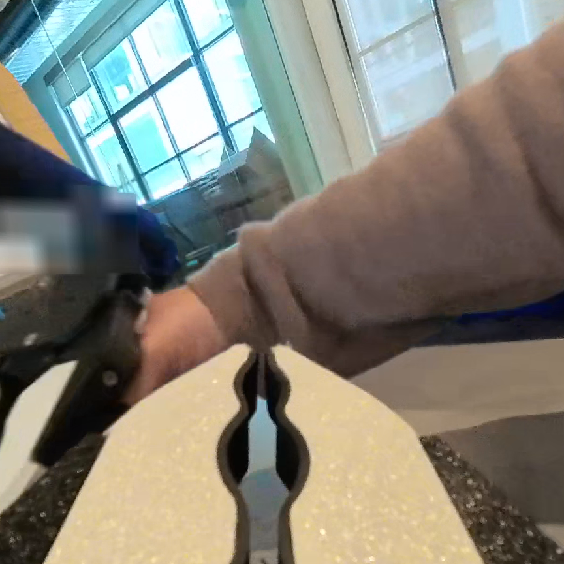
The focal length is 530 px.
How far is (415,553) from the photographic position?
6.8 cm

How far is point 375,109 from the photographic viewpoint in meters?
4.61

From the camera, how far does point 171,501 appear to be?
0.249 ft

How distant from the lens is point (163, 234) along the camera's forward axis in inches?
10.11

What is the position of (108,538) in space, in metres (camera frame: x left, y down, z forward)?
(0.025, 0.037, 0.069)

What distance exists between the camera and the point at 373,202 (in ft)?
0.74

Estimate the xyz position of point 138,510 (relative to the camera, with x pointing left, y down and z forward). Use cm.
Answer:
(2.2, 3.5, 7.4)

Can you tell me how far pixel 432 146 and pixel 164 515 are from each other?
0.18 meters

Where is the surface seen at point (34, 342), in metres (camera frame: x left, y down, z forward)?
(0.099, 0.026, 0.204)

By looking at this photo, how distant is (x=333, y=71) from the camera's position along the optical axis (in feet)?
15.21

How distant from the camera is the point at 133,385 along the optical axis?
0.20 meters

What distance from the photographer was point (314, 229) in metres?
0.24

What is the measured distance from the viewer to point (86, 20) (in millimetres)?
5359
